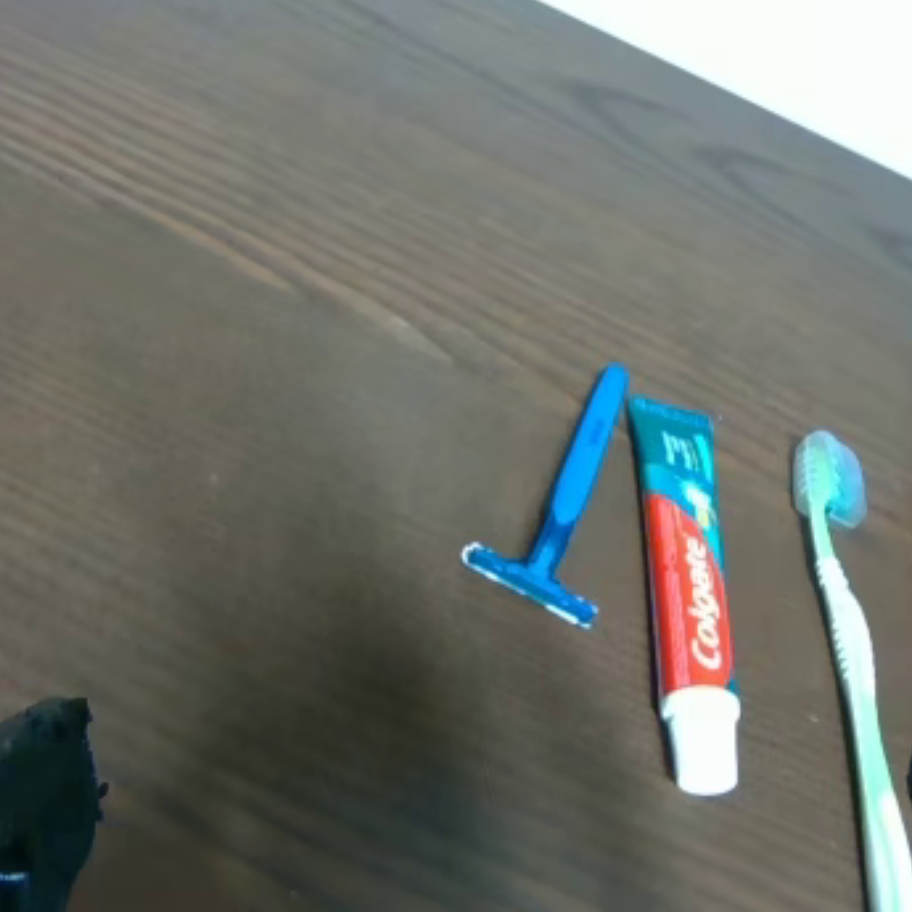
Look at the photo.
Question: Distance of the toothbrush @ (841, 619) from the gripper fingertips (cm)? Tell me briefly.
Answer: Around 23.6 centimeters, I'd say.

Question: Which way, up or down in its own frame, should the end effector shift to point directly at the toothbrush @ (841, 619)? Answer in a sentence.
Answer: To aim directly at the toothbrush @ (841, 619), the end effector must shift, in its own frame, down.

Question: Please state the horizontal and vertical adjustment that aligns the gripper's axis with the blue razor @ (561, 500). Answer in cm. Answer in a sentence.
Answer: Aligning the claw with the blue razor @ (561, 500) in the gripper frame takes 2.5 centimeters right and 7.2 centimeters down.

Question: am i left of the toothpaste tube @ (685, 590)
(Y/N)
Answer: Y

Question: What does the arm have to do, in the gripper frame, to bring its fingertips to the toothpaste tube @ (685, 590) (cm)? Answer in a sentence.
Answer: It's 6.2 centimeters right, 8.7 centimeters down and 14.8 centimeters forward.

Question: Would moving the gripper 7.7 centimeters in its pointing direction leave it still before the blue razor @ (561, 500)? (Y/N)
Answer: Y

